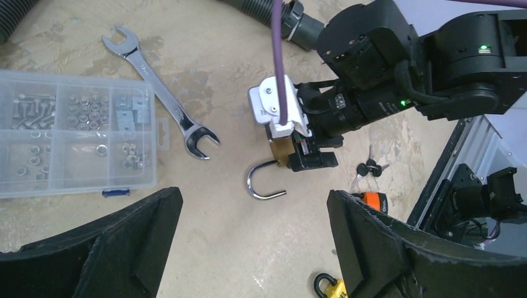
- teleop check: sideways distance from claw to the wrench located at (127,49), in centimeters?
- 19.1 centimeters to the left
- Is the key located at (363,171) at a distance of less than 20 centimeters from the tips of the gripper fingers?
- no
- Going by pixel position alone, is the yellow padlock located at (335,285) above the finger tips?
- no
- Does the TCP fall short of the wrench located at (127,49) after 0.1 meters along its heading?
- yes
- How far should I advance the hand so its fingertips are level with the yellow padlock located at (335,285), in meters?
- 0.033 meters
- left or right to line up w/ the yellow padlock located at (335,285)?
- right
